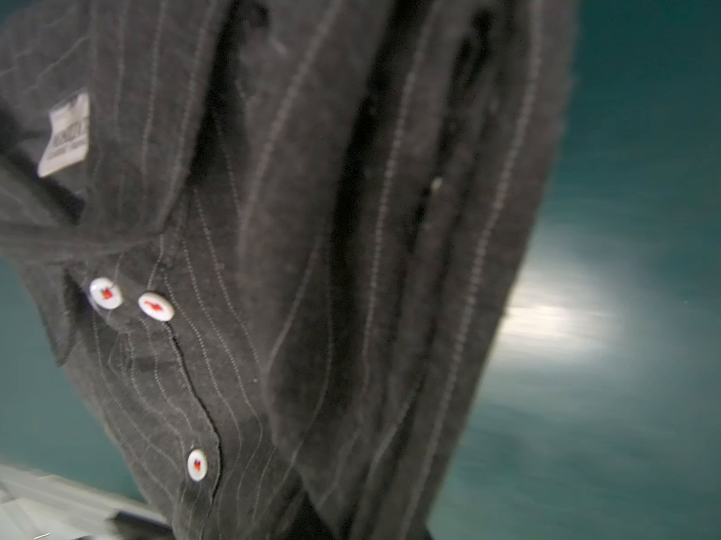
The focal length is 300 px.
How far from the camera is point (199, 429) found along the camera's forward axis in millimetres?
131

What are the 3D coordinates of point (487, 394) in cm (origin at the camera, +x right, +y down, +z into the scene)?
(6.5, 6.0, 16.0)

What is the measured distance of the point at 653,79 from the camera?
9.6 cm

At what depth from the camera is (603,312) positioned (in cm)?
12.9

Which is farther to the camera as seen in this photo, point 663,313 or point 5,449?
point 5,449

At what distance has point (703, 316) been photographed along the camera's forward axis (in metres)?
0.121

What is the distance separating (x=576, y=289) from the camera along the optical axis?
128 mm

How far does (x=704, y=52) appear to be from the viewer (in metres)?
0.091

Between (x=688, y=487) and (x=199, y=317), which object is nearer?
(x=199, y=317)

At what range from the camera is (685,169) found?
104 mm

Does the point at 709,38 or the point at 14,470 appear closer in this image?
the point at 709,38

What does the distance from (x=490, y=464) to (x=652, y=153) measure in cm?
16.2

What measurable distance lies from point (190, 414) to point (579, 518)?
21.7cm

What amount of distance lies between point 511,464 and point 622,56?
0.183 m

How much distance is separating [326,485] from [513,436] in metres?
0.138

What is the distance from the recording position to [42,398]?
0.285m

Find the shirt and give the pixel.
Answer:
(298, 280)

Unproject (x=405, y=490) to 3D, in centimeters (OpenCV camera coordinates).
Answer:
(0.9, 4.1, 6.2)
